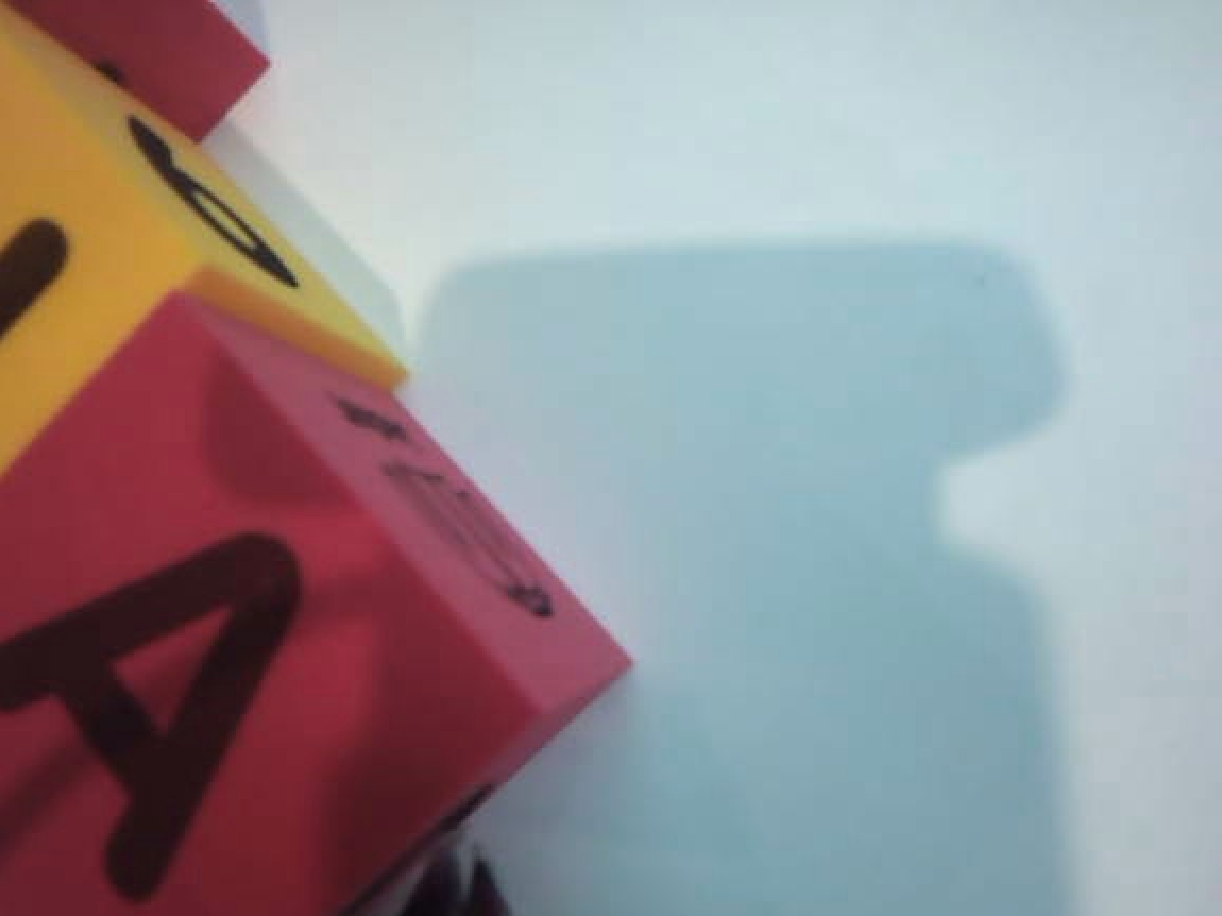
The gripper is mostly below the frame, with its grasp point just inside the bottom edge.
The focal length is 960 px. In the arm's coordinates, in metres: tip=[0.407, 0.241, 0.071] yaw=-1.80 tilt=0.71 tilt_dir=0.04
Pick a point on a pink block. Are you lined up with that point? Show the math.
Pink block: at (181, 702)
Where the gripper would land if lowered vertically: (540, 825)
Gap right in the picture ~ -0.019 m
Gap up in the picture ~ 0.018 m
Picture right, in the arm's axes = (cos(yaw), sin(yaw)) = (cos(-1.80), sin(-1.80)) = (-0.227, -0.974)
Picture up, in the arm's axes = (-sin(yaw), cos(yaw)) = (0.974, -0.227)
Move = gap right * picture right + gap up * picture up = -0.019 * (-0.227, -0.974) + 0.018 * (0.974, -0.227) = (0.022, 0.014) m
Goal = tip + move = (0.407, 0.241) + (0.022, 0.014) = (0.429, 0.255) m
Length of the move = sqrt(0.022**2 + 0.014**2) = 0.026 m
Lined up (within 0.02 m)? 0.026 >= 0.02, so no
